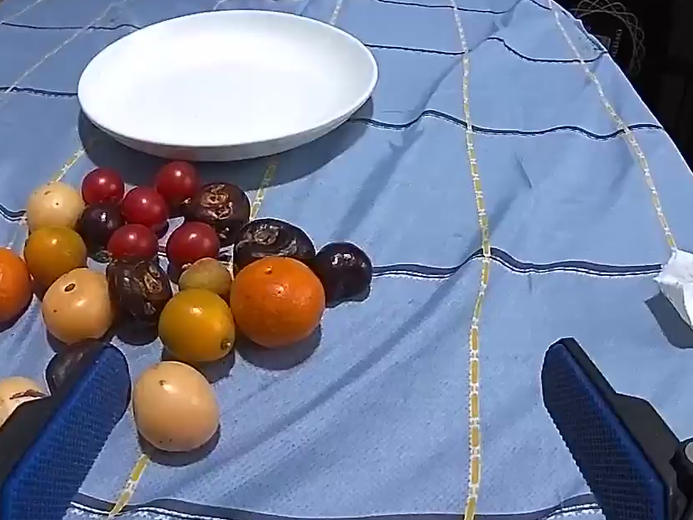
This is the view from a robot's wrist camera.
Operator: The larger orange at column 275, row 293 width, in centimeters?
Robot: about 4.5 cm
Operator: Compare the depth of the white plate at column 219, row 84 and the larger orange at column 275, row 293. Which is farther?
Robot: the white plate
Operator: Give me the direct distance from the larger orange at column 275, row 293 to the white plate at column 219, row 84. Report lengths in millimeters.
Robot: about 277 mm
